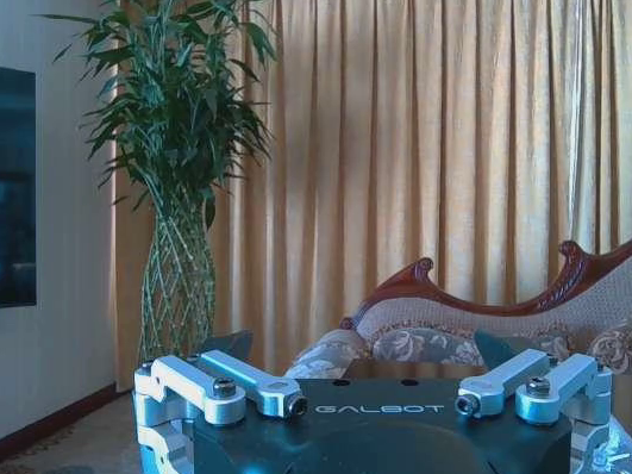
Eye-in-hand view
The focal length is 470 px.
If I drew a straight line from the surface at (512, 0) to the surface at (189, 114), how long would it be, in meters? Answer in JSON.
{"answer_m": 1.692}
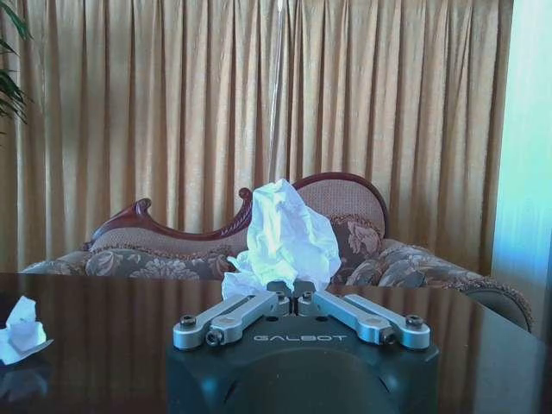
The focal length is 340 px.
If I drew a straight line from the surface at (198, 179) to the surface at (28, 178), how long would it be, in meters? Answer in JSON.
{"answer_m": 1.196}
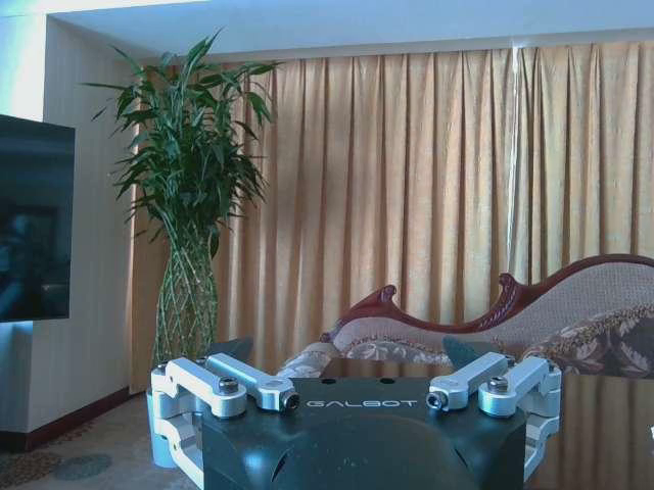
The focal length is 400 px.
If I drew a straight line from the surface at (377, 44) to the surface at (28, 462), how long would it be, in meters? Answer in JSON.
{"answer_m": 2.933}
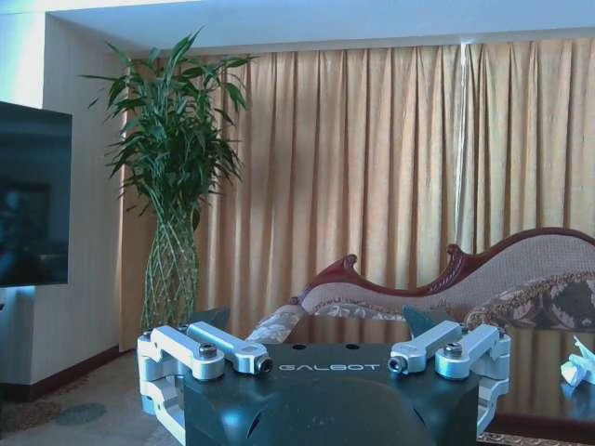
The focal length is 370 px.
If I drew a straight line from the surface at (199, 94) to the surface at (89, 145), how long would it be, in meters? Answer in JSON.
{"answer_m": 0.937}
